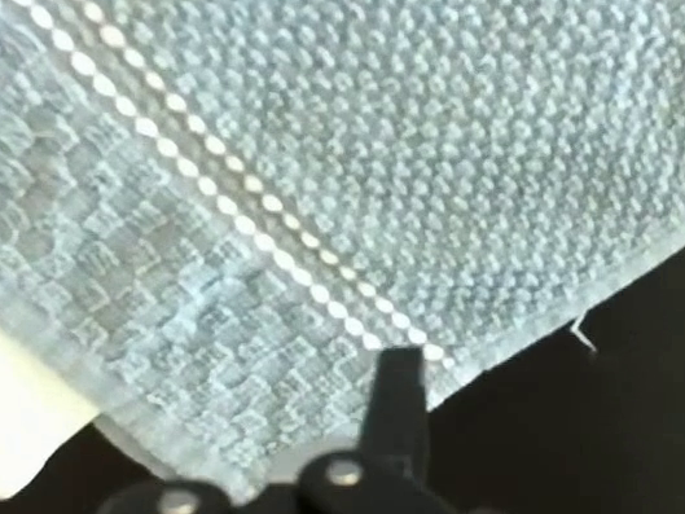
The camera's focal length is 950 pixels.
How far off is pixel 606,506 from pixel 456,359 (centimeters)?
5.9
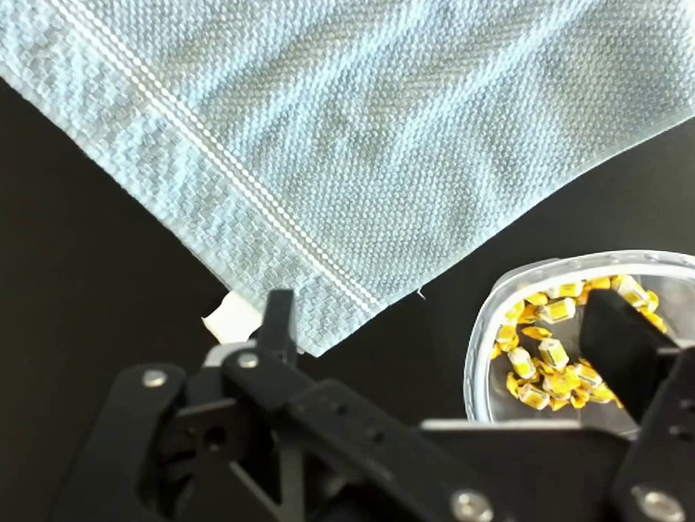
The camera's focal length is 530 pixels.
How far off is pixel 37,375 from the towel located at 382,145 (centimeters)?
31.6
